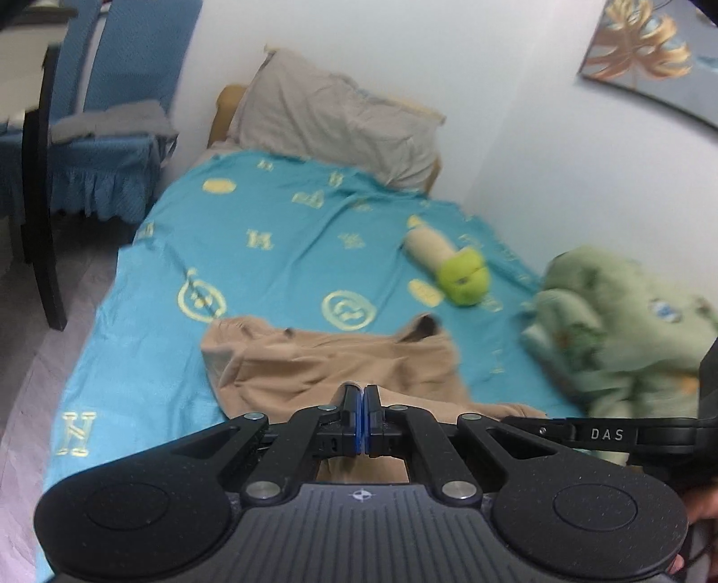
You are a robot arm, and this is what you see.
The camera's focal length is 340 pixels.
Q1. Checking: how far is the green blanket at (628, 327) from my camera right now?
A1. Estimated at 378 millimetres.

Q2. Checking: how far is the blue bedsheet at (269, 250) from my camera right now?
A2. Estimated at 503 millimetres.

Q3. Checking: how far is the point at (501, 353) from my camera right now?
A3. Estimated at 554 millimetres.

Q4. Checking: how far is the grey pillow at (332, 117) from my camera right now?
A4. Estimated at 890 millimetres.

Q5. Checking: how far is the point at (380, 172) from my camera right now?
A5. Estimated at 1012 millimetres.

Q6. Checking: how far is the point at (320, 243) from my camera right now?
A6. Estimated at 572 millimetres.

